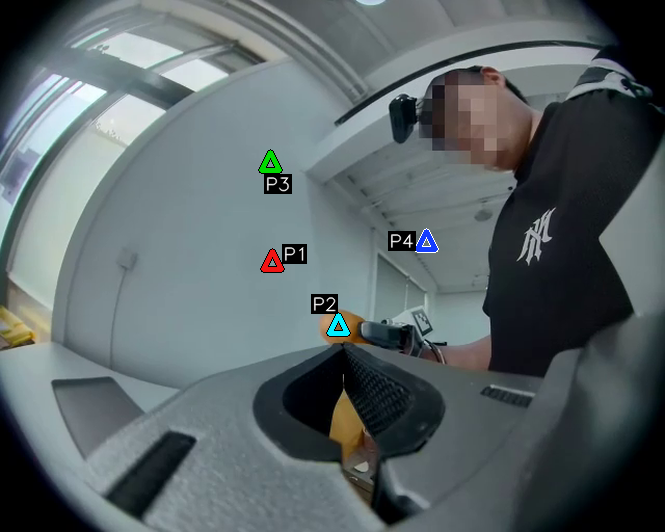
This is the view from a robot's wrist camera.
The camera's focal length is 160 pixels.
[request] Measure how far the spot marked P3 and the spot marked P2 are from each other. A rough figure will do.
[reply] Roughly 129 cm in a straight line.
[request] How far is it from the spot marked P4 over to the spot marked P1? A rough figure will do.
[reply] I'd say 238 cm.
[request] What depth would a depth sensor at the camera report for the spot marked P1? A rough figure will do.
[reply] Maybe 99 cm.
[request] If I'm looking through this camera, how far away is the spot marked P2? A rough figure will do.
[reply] The depth is 26 cm.
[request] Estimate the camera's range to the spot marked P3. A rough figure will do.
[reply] Approximately 103 cm.
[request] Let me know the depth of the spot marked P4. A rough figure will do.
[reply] The depth is 236 cm.
